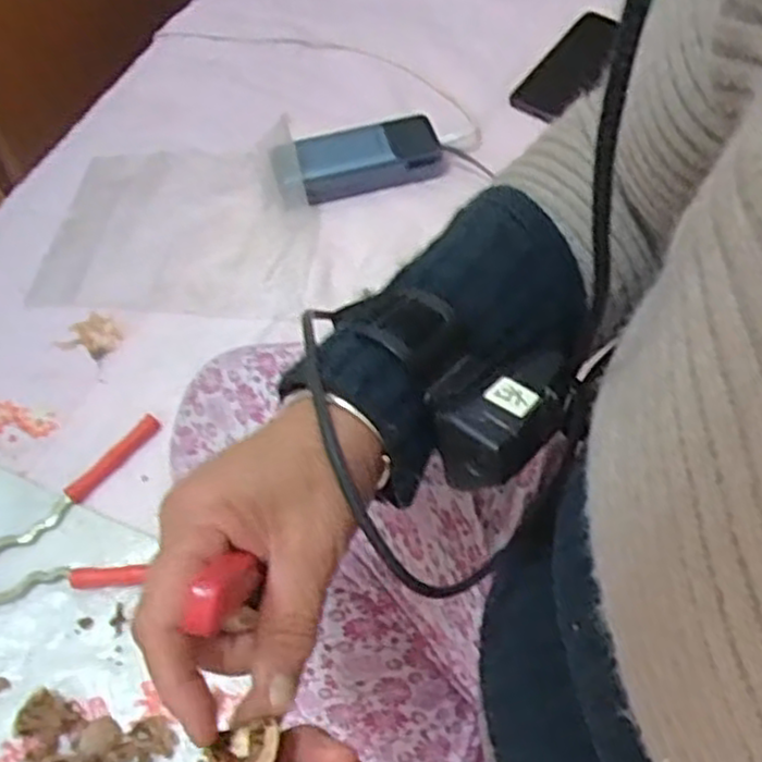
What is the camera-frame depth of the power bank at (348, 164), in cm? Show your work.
Opposite edges: (276, 179), (440, 142)
True size parallel to the image plane ≈ 15.7 cm
Size in the image = √((440 − 276)² + (179 − 142)²) = 168 px
Focal length ≈ 790 px
Distance = focal length × true size ÷ size in the image = 790 × 15.7 ÷ 168 = 73.8 cm
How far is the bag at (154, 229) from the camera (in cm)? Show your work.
Opposite edges: (53, 239), (318, 239)
True size parallel to the image plane ≈ 24.3 cm
Size in the image = 318 − 53 = 265 px
Distance = focal length × true size ÷ size in the image = 790 × 24.3 ÷ 265 = 72.4 cm
